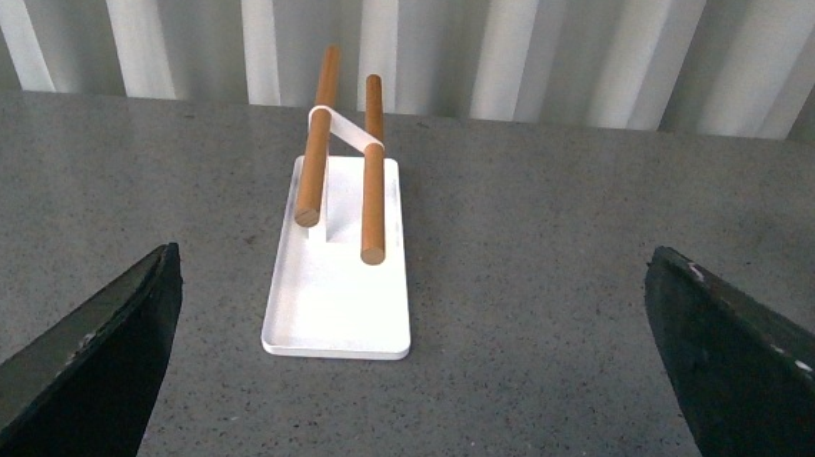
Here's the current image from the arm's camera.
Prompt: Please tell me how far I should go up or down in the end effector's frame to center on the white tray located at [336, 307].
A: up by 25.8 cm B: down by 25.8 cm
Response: B: down by 25.8 cm

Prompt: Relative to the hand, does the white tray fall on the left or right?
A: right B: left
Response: B: left

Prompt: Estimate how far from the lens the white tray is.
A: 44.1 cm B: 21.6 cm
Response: A: 44.1 cm

